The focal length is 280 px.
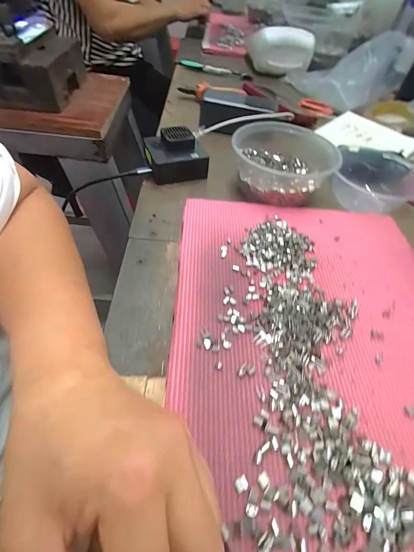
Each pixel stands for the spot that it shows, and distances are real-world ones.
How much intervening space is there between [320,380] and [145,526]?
16.7 centimetres

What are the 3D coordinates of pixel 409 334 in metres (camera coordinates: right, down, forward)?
(0.185, 0.053, 0.258)

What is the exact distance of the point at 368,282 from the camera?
0.970 ft

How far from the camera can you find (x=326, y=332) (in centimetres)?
24.7

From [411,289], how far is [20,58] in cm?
73.1

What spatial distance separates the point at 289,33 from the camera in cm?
68.5

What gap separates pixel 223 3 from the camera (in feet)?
4.116

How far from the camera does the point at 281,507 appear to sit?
0.171 meters

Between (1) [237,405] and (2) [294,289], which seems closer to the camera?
(1) [237,405]

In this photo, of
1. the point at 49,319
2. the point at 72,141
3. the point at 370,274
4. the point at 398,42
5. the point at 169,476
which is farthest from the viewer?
the point at 398,42

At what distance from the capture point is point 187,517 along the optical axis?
10.8 centimetres

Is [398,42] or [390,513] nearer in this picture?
[390,513]

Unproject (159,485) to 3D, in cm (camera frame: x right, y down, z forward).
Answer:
(-1.8, 7.8, 10.5)

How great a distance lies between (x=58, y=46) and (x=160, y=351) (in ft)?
2.293

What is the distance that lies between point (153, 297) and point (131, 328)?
0.039 meters

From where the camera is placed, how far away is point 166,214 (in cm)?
35.3

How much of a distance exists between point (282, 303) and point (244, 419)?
0.344 feet

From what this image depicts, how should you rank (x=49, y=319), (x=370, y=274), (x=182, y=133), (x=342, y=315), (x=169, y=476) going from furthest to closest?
1. (x=182, y=133)
2. (x=370, y=274)
3. (x=342, y=315)
4. (x=49, y=319)
5. (x=169, y=476)

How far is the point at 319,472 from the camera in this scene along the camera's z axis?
18.4 centimetres

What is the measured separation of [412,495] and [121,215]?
70.9cm

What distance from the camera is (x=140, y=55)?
3.356 feet

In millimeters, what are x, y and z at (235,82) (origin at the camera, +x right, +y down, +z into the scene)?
(74, -494, 721)

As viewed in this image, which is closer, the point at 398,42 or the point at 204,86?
the point at 204,86
